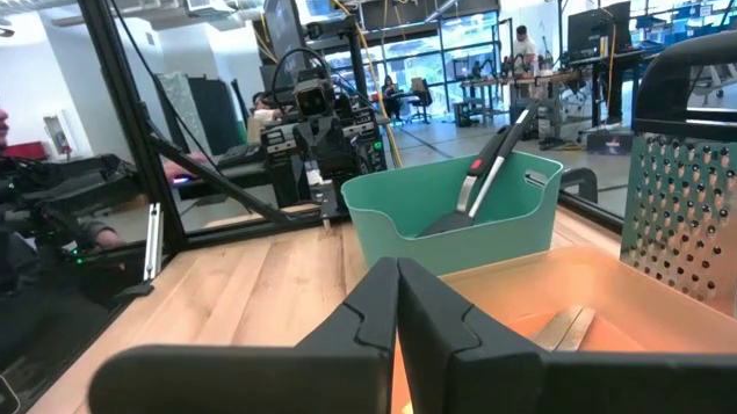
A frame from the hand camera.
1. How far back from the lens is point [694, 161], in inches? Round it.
12
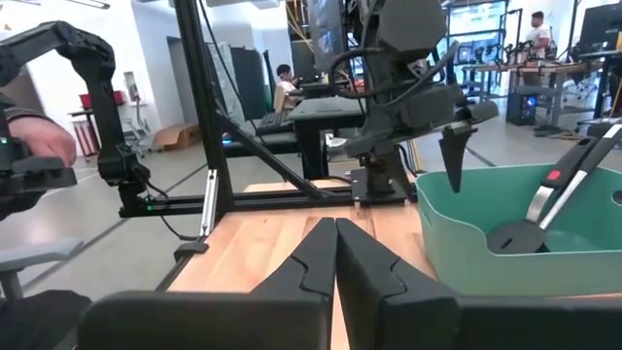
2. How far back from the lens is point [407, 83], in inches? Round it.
14
